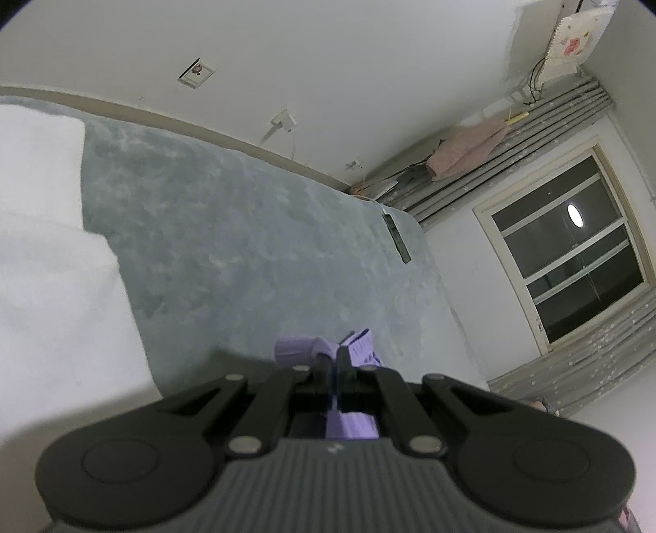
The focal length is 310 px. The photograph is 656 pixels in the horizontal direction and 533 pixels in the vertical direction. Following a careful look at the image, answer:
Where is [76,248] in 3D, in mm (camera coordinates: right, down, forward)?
(-91, -12, 77)

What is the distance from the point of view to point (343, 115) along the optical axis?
1.39m

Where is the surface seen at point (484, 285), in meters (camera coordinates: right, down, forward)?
(1.219, 0.033, 2.312)

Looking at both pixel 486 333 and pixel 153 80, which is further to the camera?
pixel 486 333

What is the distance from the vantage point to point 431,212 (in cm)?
227.0

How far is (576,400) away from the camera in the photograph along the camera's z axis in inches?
77.35

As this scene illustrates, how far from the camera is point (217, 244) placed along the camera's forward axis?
0.756 feet

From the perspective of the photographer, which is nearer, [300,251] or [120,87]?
[300,251]

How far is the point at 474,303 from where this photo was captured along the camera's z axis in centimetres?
235.3

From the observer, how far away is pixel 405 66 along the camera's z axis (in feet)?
3.88

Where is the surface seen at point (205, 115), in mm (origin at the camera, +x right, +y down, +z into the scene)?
(-473, -599, 909)

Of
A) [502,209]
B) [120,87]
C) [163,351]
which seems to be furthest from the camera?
[502,209]

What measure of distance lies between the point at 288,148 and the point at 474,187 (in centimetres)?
147.6

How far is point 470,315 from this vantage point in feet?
7.77

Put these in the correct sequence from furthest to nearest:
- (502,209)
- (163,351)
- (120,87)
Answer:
(502,209)
(120,87)
(163,351)

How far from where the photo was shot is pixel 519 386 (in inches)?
83.09

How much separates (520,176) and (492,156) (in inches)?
13.53

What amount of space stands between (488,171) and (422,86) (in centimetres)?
96.2

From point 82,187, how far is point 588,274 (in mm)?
3110

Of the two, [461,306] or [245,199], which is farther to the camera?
[461,306]

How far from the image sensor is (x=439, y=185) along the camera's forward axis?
2175 millimetres

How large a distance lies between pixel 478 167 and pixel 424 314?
181.8 centimetres

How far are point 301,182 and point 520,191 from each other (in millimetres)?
2416
